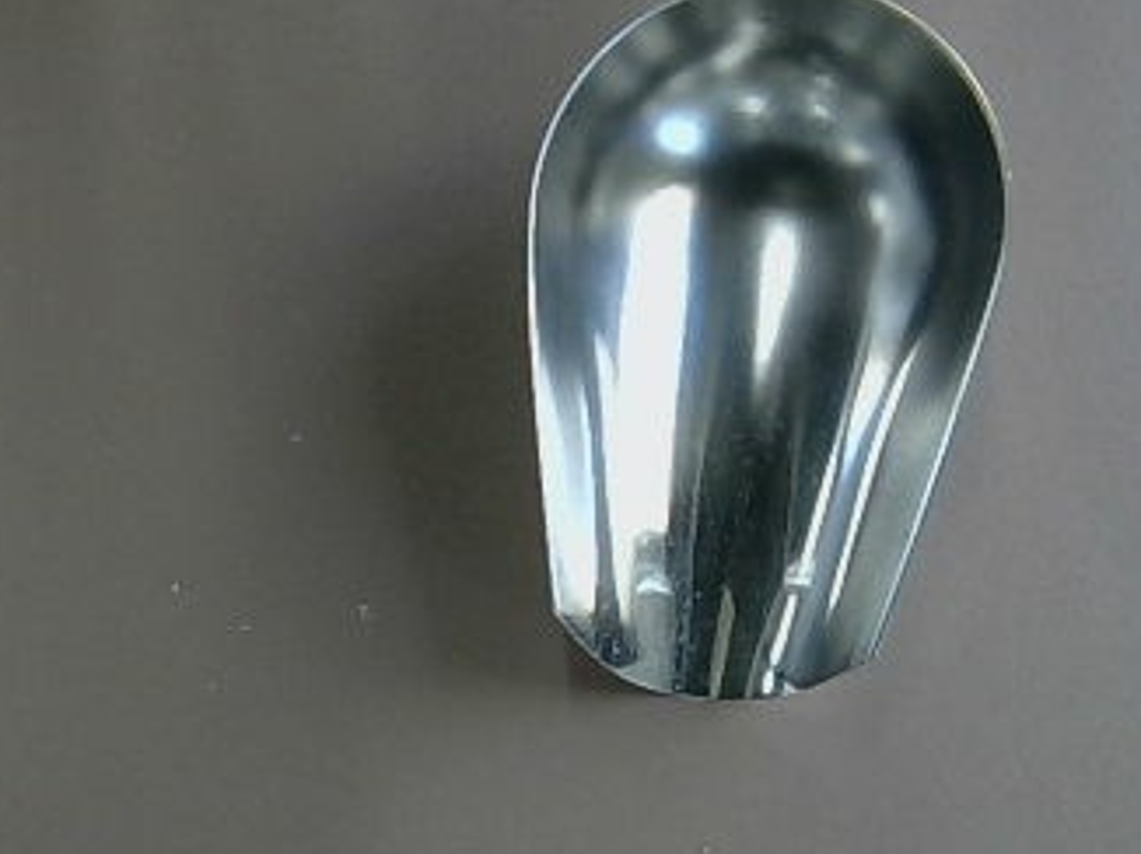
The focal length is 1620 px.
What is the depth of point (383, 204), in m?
0.371
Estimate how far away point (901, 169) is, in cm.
33.0
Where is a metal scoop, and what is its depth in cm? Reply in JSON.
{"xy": [768, 197], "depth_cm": 34.2}
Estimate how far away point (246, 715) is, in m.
0.362
